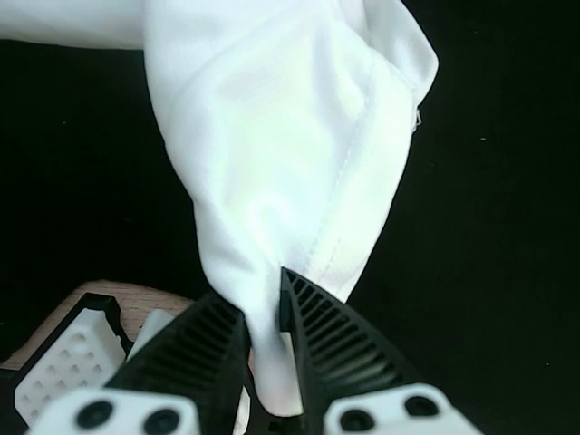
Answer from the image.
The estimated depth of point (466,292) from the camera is 22.1 cm.
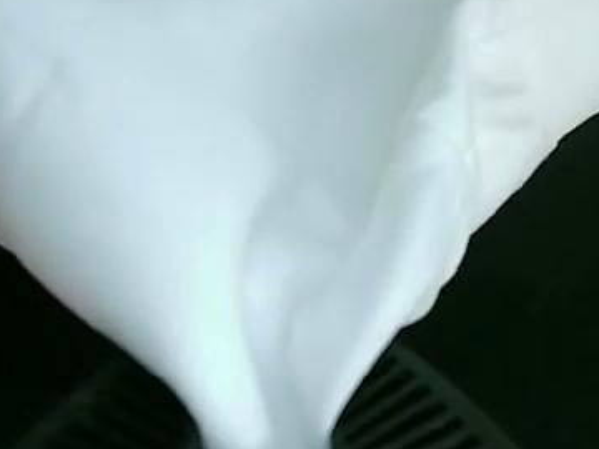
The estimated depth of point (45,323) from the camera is 19.7 cm.
